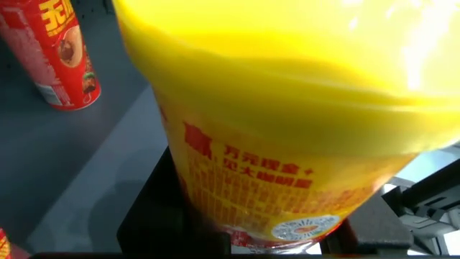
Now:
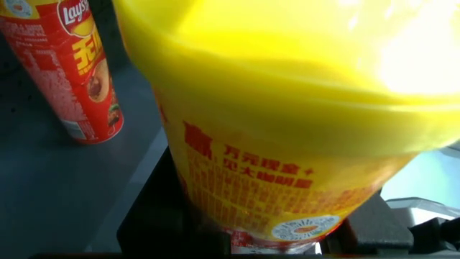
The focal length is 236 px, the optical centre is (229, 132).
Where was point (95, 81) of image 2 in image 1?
[67, 45]
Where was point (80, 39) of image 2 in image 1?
[48, 0]
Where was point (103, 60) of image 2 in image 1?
[76, 26]
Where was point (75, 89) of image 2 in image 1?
[45, 51]
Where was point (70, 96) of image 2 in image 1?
[42, 58]
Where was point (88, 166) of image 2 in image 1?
[62, 130]
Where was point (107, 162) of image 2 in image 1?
[81, 127]
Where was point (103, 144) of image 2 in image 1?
[80, 112]
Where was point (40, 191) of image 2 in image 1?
[14, 149]
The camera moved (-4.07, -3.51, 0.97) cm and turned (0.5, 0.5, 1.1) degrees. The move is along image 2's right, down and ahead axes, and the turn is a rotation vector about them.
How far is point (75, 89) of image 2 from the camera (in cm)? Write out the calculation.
In image 1: (45, 51)
Lens distortion: small
Without the rotation = (45, 51) rotated by (-0.5, -0.5, -1.1) degrees = (41, 56)
Parallax in x = 41 − 75 = -34 px
Pixels from centre = 41 − 229 = -188 px
Depth = (focal length × move right − pixels from centre × move ahead) ÷ parallax = (236 × (-4.07) − (-188) × 0.97) ÷ (-34) = (-960.52 − (-182.36)) ÷ (-34) = -778.16 ÷ (-34) = 22.9 cm
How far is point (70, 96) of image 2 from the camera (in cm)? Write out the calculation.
In image 1: (42, 58)
Lens distortion: small
Without the rotation = (42, 58) rotated by (-0.5, -0.5, -1.1) degrees = (38, 63)
Parallax in y = 63 − 96 = -33 px
Pixels from centre = 63 − 132 = -69 px
Depth = (focal length × move down − pixels from centre × move ahead) ÷ parallax = (236 × (-3.51) − (-69) × 0.97) ÷ (-33) = (-828.36 − (-66.93)) ÷ (-33) = -761.43 ÷ (-33) = 23.1 cm
